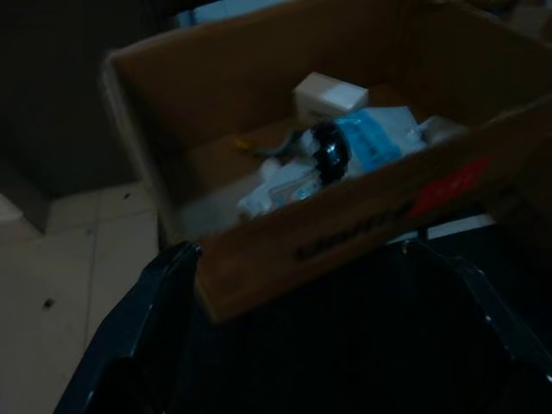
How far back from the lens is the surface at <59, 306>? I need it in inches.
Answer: about 32.9 inches
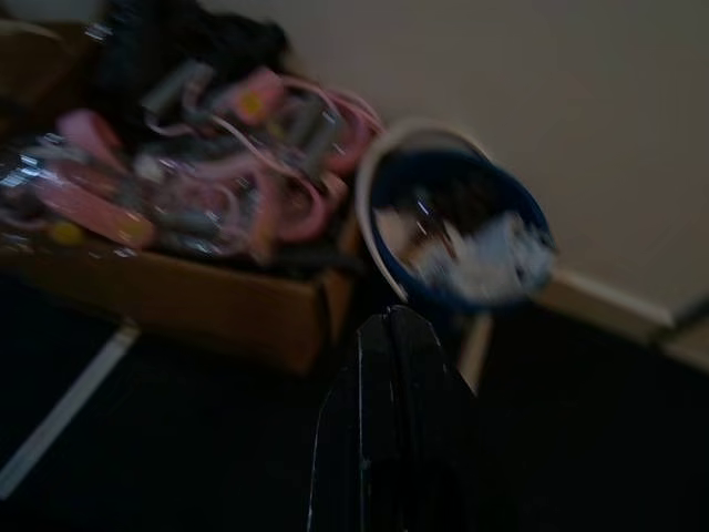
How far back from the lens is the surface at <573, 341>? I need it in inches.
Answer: about 35.5 inches
